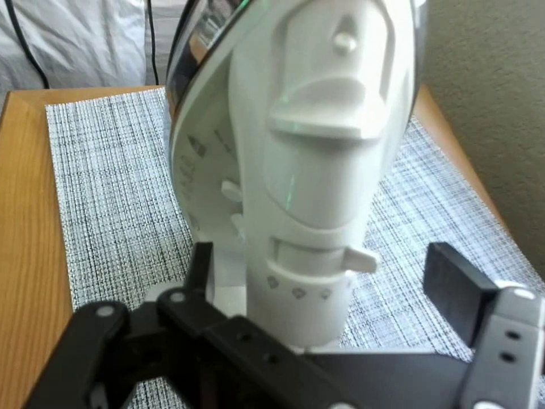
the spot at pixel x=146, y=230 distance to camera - 0.299 m
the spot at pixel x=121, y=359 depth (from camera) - 0.104 m
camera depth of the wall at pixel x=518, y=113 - 0.440 m
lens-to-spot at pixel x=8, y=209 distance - 0.292 m
